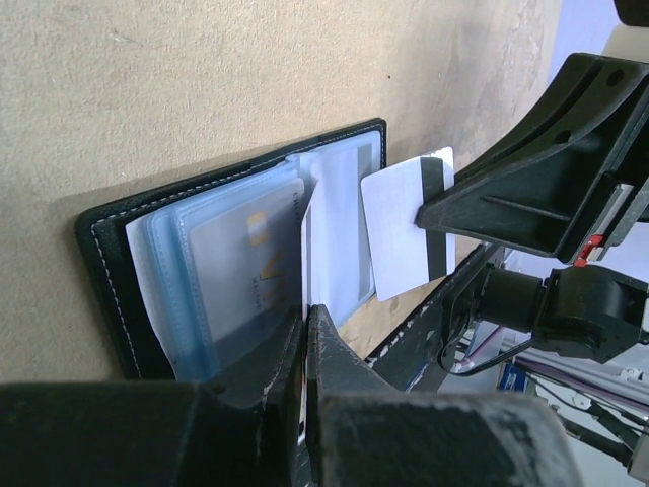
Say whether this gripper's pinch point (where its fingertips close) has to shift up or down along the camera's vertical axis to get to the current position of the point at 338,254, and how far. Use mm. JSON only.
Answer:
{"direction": "up", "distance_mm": 21}

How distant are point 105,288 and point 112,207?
2.2 cm

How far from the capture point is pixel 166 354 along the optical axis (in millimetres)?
121

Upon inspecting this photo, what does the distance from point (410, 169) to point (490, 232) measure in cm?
6.1

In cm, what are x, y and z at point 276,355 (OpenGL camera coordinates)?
(-1.3, -2.6, -9.3)

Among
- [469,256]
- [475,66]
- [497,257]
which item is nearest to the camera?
[475,66]

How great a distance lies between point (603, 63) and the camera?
0.629 ft

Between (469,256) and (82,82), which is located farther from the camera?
(469,256)

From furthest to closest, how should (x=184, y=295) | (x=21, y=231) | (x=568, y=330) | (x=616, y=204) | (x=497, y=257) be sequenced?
(x=497, y=257)
(x=568, y=330)
(x=616, y=204)
(x=184, y=295)
(x=21, y=231)

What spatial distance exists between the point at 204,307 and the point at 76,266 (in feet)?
0.126

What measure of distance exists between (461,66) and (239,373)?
0.918 feet

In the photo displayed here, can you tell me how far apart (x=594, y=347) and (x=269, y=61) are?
1.226 feet

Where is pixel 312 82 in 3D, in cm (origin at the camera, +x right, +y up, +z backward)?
(-0.7, 6.6, -15.8)

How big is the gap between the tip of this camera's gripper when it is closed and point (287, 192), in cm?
4.6

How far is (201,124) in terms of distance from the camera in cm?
12.1

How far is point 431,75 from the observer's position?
24.7cm

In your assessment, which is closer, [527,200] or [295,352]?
[295,352]

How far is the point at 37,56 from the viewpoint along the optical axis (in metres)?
0.084

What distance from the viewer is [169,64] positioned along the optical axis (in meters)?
0.108

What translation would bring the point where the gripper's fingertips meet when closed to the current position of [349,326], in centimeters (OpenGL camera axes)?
(2.0, -2.2, -8.6)

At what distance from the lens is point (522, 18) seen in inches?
15.19

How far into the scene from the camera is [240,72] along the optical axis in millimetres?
128

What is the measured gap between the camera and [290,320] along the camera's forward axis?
4.83 inches

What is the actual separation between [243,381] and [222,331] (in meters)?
0.061

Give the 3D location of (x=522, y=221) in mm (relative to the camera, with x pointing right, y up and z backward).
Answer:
(109, 14, -222)

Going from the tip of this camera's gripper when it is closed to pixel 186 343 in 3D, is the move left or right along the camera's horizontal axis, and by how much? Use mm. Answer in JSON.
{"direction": "left", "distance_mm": 37}

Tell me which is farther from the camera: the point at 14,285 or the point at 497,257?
the point at 497,257
